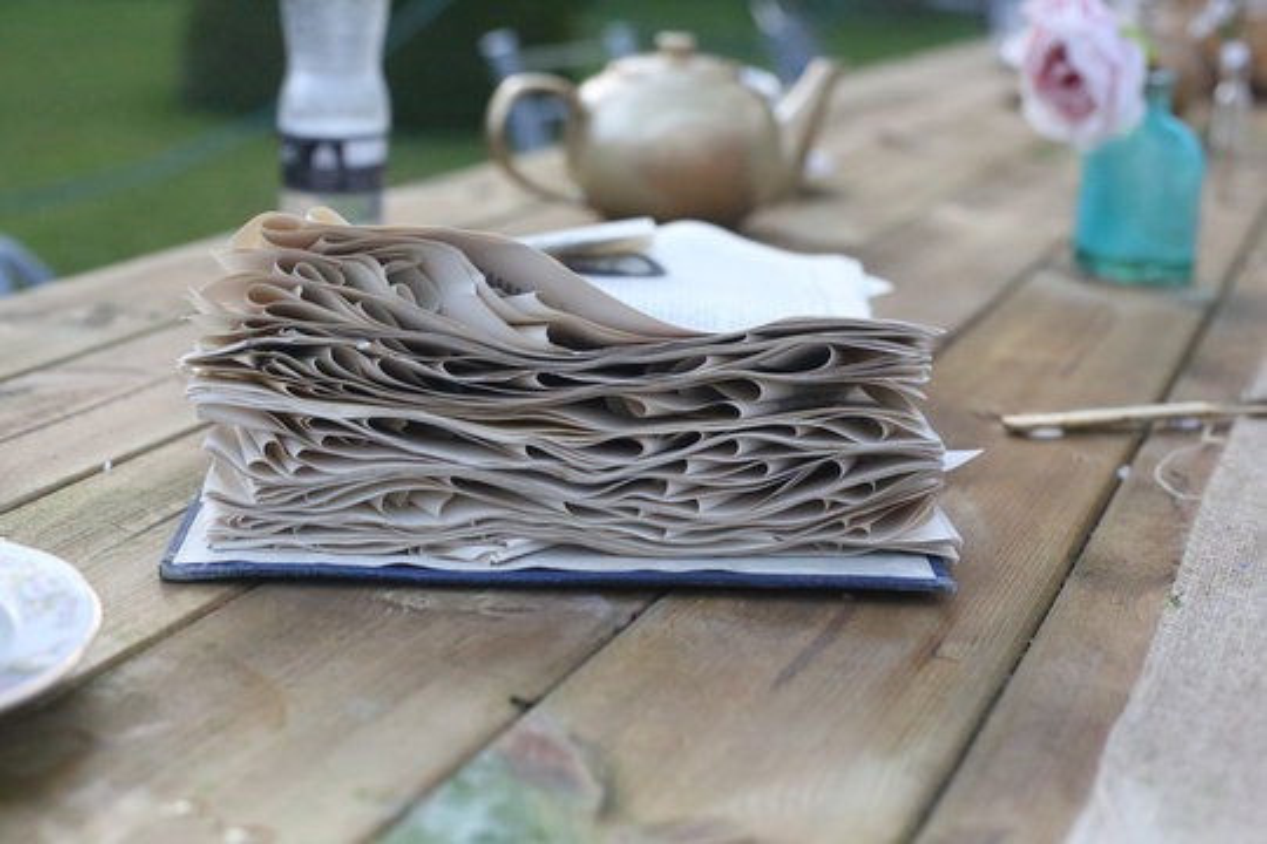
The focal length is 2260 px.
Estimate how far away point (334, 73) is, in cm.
140.4
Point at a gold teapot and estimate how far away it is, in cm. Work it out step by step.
Pixel: (674, 132)
Endpoints: (486, 132), (815, 132)
Size in pixels = 815 - 486 = 329 px
True size ≈ 21.8 cm
Depth = focal length * true size / size in pixels = 2260 * 21.8 / 329 = 149.8 cm
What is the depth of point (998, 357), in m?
1.31
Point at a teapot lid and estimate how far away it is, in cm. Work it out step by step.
Pixel: (676, 59)
Endpoints: (613, 62), (737, 69)
Size in pixels = sqrt((737 - 613)^2 + (69 - 62)^2) = 124 px
True size ≈ 8.4 cm
Depth = focal length * true size / size in pixels = 2260 * 8.4 / 124 = 153.1 cm
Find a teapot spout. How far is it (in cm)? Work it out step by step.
Pixel: (805, 116)
Endpoints: (787, 188), (822, 59)
Size in pixels = sqrt((822 - 787)^2 + (188 - 59)^2) = 134 px
True size ≈ 9.3 cm
Depth = focal length * true size / size in pixels = 2260 * 9.3 / 134 = 156.9 cm
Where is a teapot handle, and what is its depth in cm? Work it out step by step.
Pixel: (503, 116)
Endpoints: (522, 73), (536, 193)
Size in pixels = sqrt((536 - 522)^2 + (193 - 73)^2) = 121 px
True size ≈ 8.0 cm
Depth = focal length * true size / size in pixels = 2260 * 8.0 / 121 = 149.4 cm
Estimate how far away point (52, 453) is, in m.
1.13
